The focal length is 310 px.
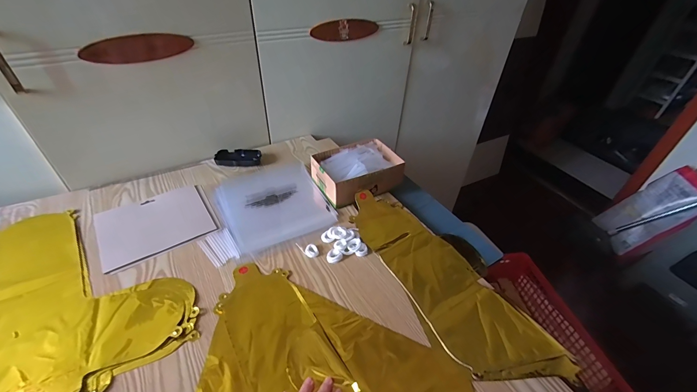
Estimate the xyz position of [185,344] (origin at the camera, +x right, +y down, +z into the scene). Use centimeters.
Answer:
(-23.9, 21.7, 45.5)

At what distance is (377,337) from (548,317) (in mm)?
725

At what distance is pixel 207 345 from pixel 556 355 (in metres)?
0.52

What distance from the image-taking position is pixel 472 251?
2.081 feet

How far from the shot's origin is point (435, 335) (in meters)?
0.48

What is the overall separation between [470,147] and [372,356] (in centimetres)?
134.4

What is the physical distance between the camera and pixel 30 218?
24.41 inches

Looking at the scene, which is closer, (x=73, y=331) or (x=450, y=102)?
(x=73, y=331)

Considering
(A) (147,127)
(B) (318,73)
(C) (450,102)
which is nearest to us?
(A) (147,127)

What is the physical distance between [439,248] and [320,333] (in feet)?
0.93

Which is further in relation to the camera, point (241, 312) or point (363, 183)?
point (363, 183)

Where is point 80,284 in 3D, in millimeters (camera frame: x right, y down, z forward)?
(-449, 148, 519)

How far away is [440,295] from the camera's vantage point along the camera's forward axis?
0.53 meters

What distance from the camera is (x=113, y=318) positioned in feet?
1.57

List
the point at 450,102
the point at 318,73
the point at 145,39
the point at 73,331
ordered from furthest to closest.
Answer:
the point at 450,102 → the point at 318,73 → the point at 145,39 → the point at 73,331

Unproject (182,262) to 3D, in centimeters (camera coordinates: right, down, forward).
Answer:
(-30.1, 12.0, 56.3)

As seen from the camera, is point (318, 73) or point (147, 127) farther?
point (318, 73)

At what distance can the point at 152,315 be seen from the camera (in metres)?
0.48

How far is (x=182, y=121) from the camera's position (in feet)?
2.42

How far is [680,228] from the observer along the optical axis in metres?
1.55

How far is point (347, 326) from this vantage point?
48.1 cm

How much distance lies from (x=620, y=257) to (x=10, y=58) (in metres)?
2.46

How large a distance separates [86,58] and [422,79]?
1145 millimetres
